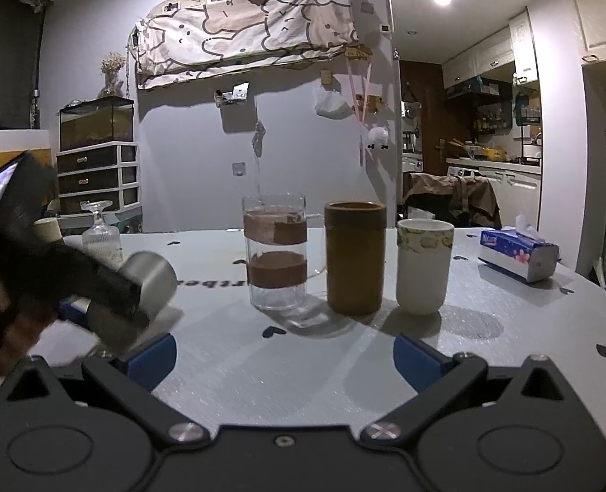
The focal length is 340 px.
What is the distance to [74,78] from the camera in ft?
3.994

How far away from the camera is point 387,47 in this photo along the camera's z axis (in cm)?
118.5

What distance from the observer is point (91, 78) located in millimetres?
1222

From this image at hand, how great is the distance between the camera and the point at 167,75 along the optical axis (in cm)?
119.6

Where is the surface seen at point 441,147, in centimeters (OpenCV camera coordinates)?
(144.8, -102.6, 320.6)

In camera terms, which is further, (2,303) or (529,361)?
(2,303)

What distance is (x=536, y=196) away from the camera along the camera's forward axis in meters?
1.704

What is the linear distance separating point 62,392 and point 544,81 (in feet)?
7.450

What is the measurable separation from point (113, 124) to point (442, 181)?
4.436ft

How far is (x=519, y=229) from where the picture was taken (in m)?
0.450

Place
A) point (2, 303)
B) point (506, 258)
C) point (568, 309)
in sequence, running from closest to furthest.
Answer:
point (2, 303), point (568, 309), point (506, 258)

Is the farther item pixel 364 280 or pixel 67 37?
pixel 67 37

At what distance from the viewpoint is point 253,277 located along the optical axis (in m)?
0.386

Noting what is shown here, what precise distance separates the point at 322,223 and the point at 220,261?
846 millimetres

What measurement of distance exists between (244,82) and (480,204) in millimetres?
1106

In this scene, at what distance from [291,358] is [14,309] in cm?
23.2

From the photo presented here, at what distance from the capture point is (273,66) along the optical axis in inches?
47.30

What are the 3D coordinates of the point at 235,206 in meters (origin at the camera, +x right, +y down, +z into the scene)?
(-0.281, -0.164, 1.380)

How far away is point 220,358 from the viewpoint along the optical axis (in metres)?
0.289

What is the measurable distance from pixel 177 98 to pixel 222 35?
1.083 ft

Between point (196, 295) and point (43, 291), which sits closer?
point (43, 291)

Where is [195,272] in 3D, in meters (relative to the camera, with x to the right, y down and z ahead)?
(-0.171, 0.043, 0.516)

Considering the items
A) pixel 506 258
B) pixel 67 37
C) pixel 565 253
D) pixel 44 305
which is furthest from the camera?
pixel 565 253
